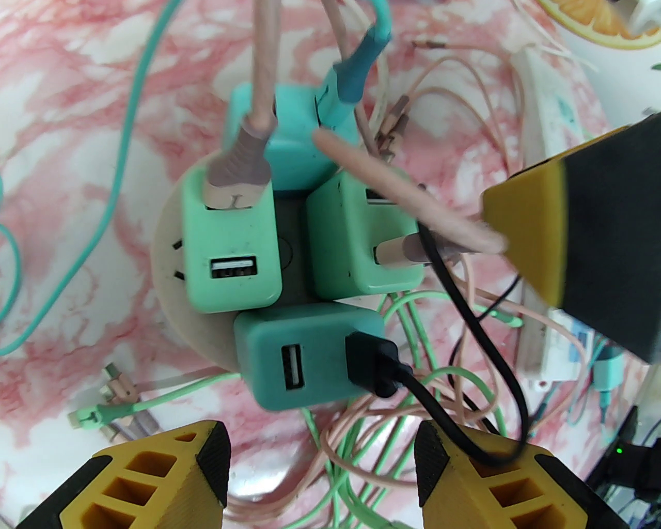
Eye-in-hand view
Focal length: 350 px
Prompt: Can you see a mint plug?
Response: Yes

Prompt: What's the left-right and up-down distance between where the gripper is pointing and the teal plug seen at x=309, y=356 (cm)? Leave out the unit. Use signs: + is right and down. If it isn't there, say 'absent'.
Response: +0.3, -2.0

